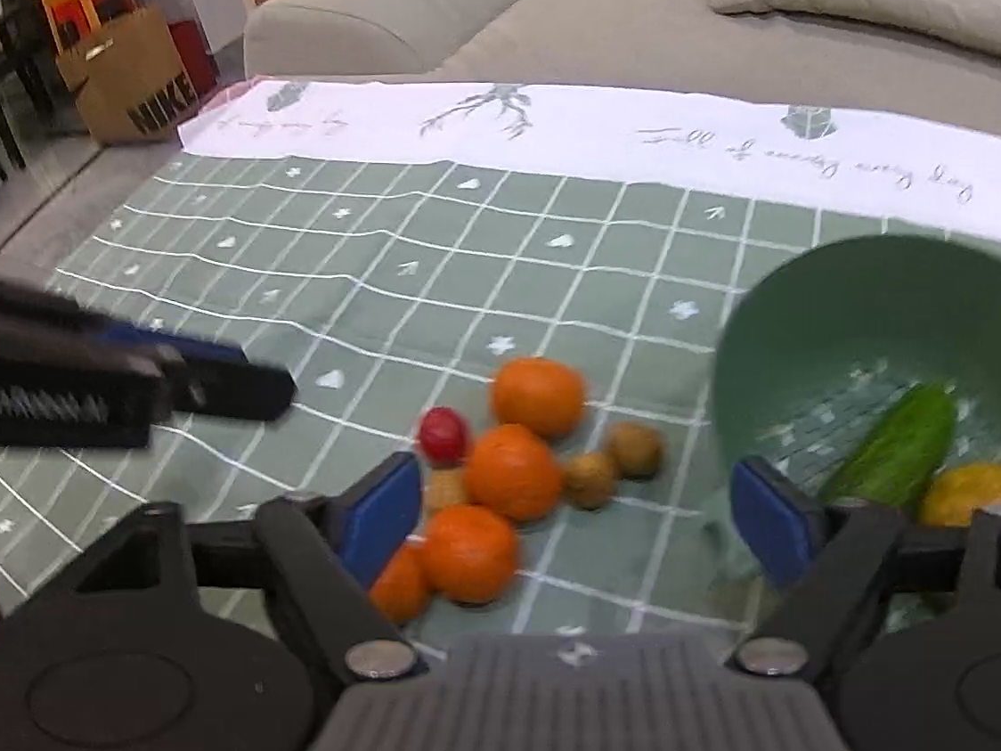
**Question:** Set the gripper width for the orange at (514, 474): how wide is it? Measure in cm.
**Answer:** 4.4 cm

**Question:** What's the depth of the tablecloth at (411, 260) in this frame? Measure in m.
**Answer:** 0.448 m

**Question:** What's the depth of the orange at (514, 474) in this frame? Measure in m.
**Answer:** 0.280 m

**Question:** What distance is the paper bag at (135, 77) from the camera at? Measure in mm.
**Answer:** 1521 mm

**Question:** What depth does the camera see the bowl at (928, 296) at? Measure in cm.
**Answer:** 30.1 cm

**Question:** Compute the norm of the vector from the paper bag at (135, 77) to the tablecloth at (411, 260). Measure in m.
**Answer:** 1.700 m

